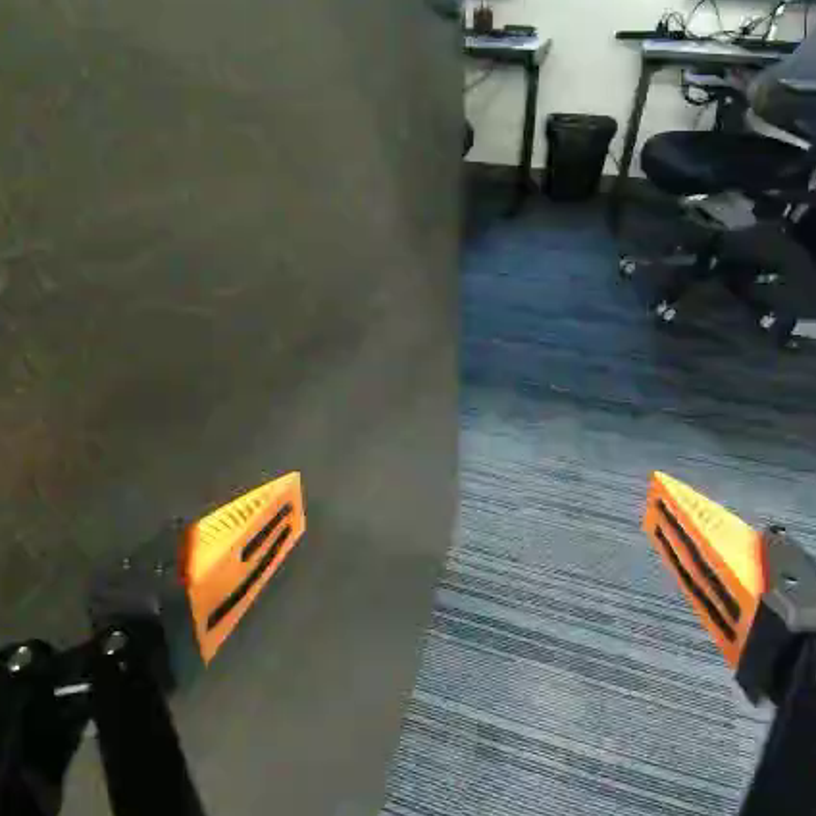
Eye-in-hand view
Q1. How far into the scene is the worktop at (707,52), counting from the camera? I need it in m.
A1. 1.785m.

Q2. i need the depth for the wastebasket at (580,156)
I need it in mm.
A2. 2441mm.

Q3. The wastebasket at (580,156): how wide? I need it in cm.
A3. 31.1cm.

